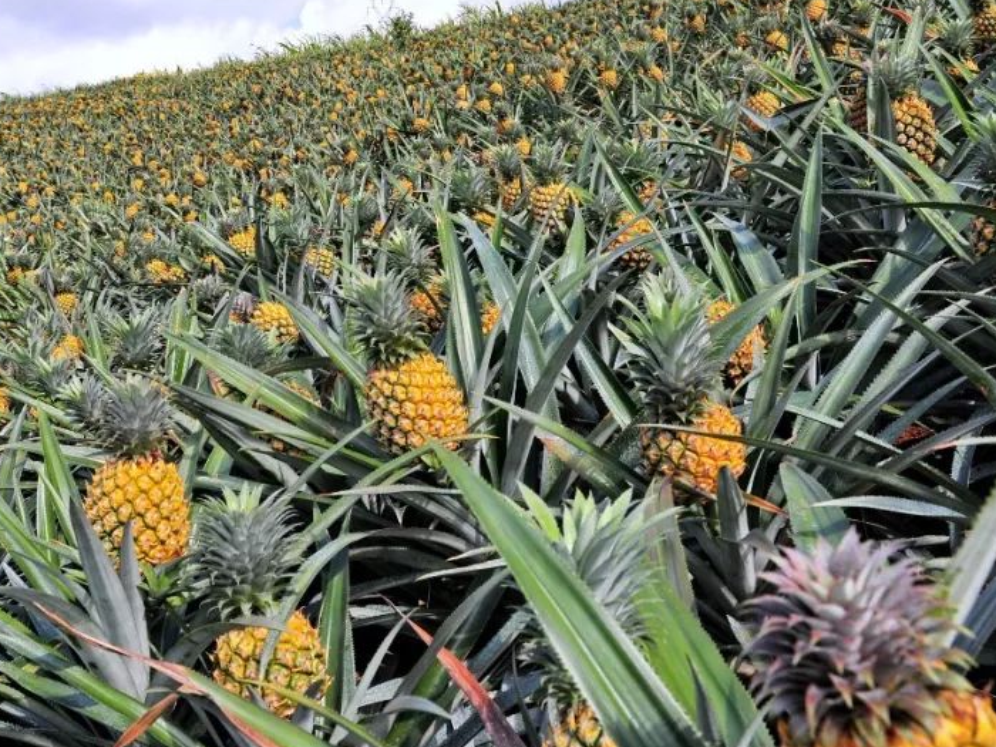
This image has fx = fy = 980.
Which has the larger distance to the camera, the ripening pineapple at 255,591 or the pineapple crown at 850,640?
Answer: The ripening pineapple is the more distant one.
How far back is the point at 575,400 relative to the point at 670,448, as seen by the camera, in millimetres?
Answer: My estimate is 397 mm.
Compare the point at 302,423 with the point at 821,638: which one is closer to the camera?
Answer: It's the point at 821,638.
